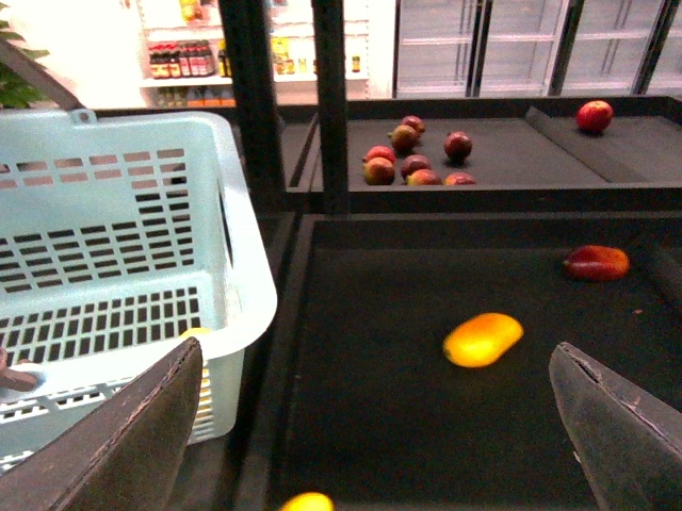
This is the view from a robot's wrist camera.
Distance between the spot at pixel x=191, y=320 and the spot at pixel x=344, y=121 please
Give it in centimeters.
40.5 centimeters
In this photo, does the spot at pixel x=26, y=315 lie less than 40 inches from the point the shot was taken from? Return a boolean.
true
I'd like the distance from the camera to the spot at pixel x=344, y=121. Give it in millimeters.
687 millimeters
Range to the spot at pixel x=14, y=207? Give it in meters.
0.407 meters
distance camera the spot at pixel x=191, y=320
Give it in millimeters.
459 millimeters
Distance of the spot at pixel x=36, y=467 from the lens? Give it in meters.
0.062 meters
